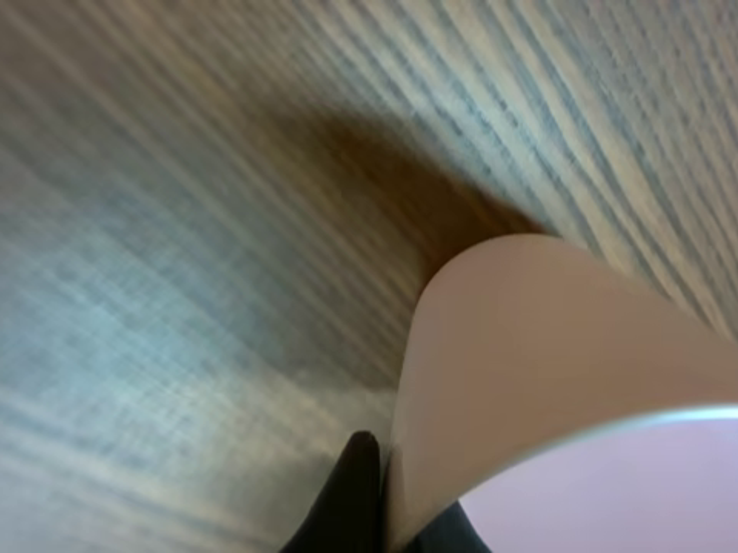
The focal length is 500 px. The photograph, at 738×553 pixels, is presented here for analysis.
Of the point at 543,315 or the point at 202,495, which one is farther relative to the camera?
the point at 202,495

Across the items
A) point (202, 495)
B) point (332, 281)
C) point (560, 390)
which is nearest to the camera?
point (560, 390)

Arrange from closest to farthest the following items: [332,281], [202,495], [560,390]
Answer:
[560,390]
[332,281]
[202,495]

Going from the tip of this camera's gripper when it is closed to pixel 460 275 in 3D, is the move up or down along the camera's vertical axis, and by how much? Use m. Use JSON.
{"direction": "up", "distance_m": 0.034}

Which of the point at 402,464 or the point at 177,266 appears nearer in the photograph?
the point at 402,464

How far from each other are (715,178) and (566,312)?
3.62 inches

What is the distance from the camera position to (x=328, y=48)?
109 mm

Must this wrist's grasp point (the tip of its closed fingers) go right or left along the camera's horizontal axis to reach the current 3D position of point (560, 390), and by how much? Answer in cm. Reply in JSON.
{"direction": "right", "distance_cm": 2.2}

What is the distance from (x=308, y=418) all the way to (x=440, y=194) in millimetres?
77

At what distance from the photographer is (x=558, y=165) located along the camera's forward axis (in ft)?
0.421

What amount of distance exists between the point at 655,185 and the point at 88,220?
0.146m

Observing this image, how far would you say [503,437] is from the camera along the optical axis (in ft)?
0.208

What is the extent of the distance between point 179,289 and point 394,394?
0.069 meters

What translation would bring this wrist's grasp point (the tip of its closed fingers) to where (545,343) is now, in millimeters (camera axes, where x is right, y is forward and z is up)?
(24, -19, 24)

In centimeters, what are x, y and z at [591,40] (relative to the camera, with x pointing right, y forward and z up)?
(5.3, 11.6, 5.6)

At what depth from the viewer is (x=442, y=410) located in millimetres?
78

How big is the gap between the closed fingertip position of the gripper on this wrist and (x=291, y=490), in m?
0.081

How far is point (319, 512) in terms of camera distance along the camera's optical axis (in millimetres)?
65

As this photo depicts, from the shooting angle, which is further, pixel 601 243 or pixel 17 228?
pixel 601 243

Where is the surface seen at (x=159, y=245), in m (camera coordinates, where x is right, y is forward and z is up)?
(-0.050, 0.121, 0.008)

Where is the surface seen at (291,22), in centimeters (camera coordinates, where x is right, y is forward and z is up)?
(-1.6, 10.5, 5.3)

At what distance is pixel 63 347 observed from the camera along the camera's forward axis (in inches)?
5.07

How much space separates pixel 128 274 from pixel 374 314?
63 millimetres

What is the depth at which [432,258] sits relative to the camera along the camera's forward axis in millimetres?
134

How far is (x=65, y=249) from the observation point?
4.66 inches

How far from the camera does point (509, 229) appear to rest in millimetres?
134

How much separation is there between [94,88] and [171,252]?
3.9 cm
